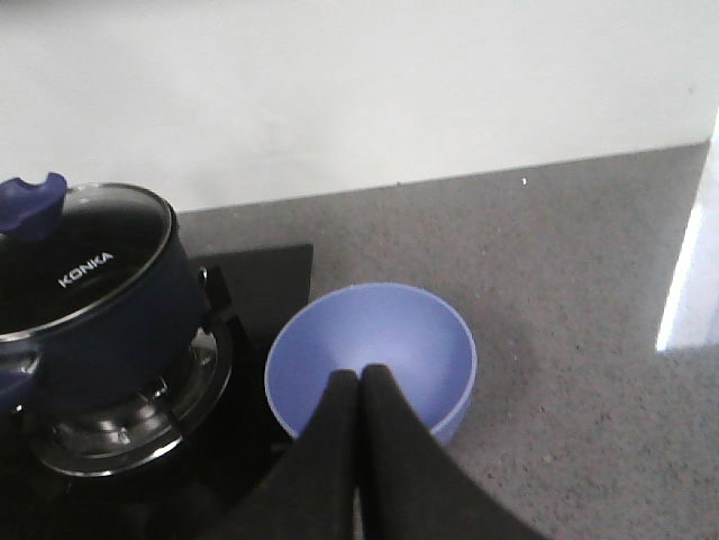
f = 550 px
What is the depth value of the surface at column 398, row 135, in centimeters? approximately 65.2 cm
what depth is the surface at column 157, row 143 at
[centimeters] approximately 65.2 cm
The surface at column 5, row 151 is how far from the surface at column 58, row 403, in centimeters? approximately 41.5 cm
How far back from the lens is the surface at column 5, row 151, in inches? approximately 25.7 in
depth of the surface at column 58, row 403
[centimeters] approximately 37.8 cm
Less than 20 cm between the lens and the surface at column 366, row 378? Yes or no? yes
